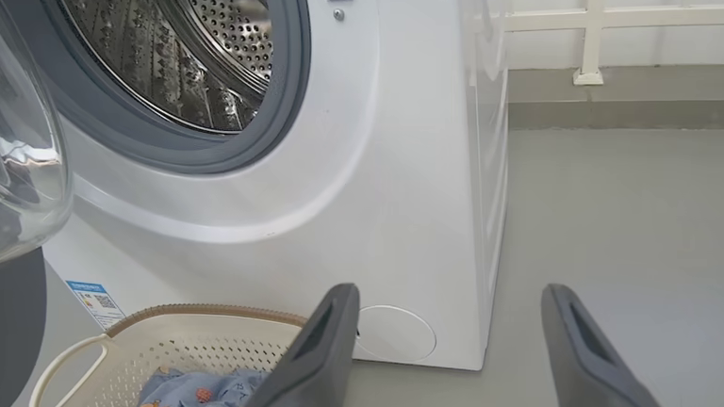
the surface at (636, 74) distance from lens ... 1.05 meters
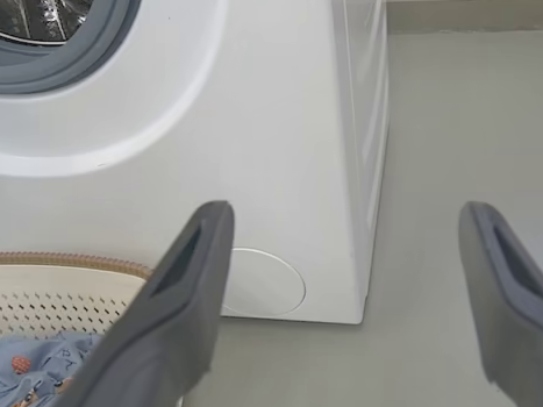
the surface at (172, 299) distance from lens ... 0.08 meters
